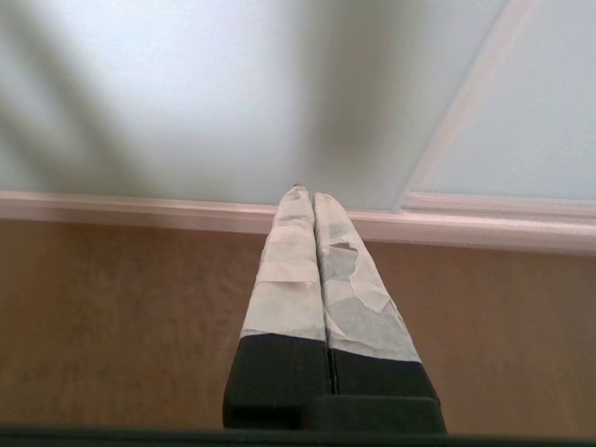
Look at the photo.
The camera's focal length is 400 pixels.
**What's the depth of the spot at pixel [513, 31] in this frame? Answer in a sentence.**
Along the camera's viewing axis, the spot at pixel [513, 31] is 0.412 metres out.

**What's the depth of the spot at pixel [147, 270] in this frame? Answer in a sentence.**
Along the camera's viewing axis, the spot at pixel [147, 270] is 0.728 metres out.

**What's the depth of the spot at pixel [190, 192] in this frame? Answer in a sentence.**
Along the camera's viewing axis, the spot at pixel [190, 192] is 0.700 metres out.

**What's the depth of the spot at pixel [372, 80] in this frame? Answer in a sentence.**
Along the camera's viewing axis, the spot at pixel [372, 80] is 0.465 metres out.

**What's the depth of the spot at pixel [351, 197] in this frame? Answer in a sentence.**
Along the camera's viewing axis, the spot at pixel [351, 197] is 0.695 metres out.

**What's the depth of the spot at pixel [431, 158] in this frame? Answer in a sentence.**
Along the camera's viewing axis, the spot at pixel [431, 158] is 0.598 metres out.

